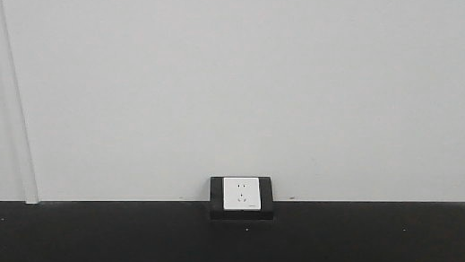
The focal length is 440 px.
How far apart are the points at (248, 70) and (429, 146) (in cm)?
46.9
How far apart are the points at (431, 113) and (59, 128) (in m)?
0.855
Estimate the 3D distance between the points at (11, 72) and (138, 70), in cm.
27.5
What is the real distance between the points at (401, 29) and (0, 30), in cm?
84.2
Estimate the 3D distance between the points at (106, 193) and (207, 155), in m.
0.269
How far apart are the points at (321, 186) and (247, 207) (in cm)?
20.3
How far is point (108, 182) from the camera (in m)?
1.071
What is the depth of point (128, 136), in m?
1.023
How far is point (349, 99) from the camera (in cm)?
99.0
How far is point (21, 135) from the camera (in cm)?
102.4
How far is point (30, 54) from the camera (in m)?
0.952
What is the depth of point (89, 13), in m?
0.918
